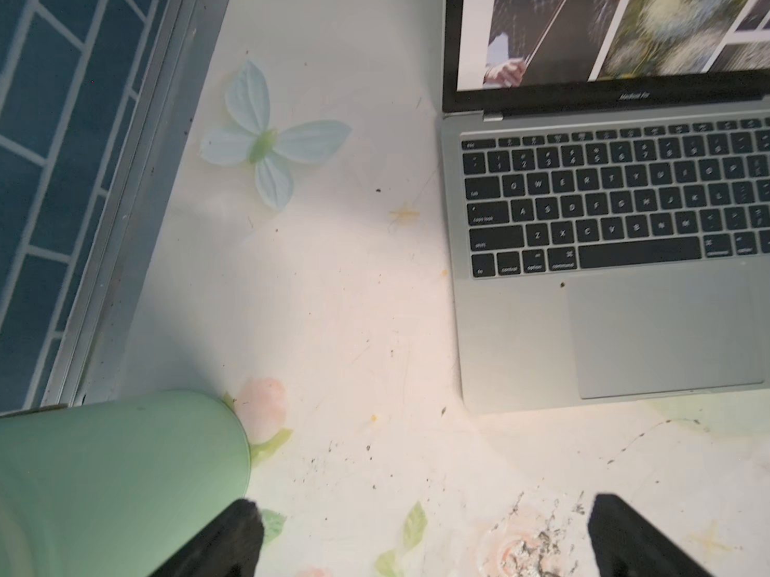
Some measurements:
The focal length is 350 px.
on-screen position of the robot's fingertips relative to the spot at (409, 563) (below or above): above
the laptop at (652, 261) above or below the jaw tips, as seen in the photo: above
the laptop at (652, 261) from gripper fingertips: 258 mm
